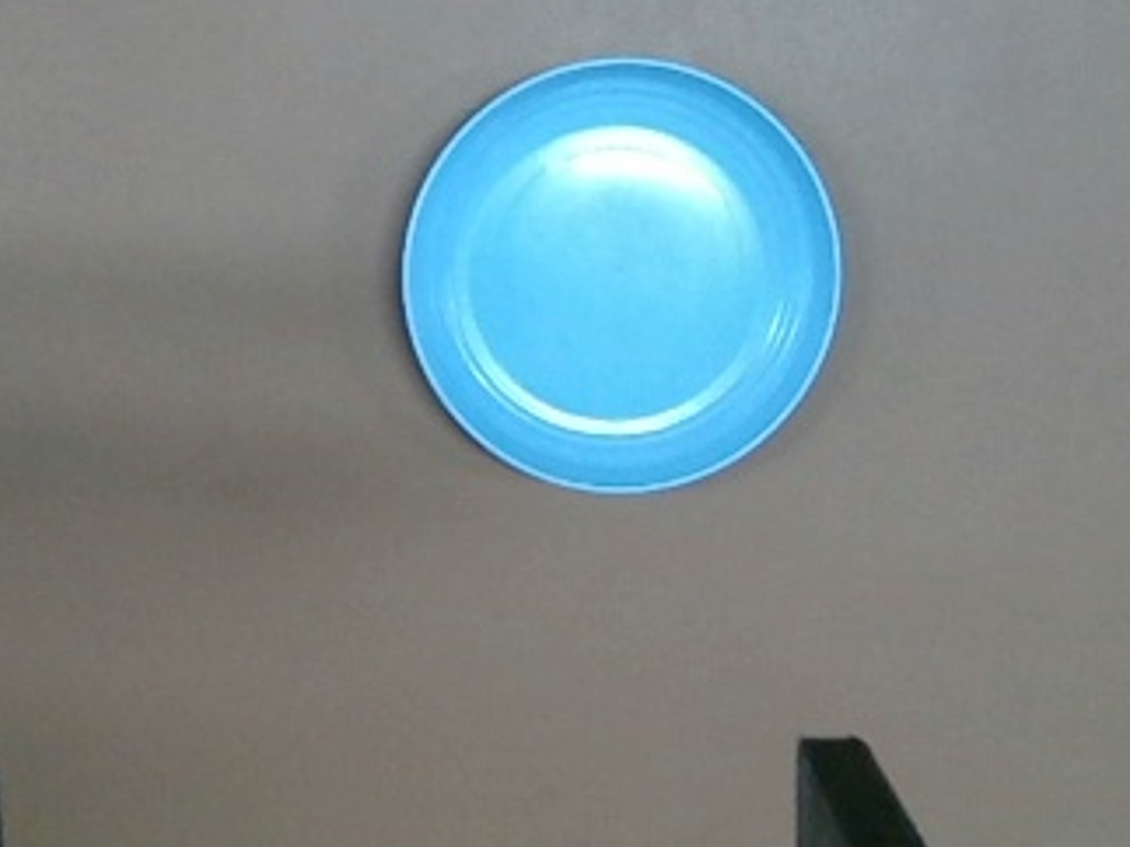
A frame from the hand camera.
Determine whether the blue plate is narrower than 300 millimetres. (yes/no)
Yes.
Checking: how far is the blue plate from my camera right now? A rough figure will do. Write numbers in words.
Six hundred twenty-seven millimetres.
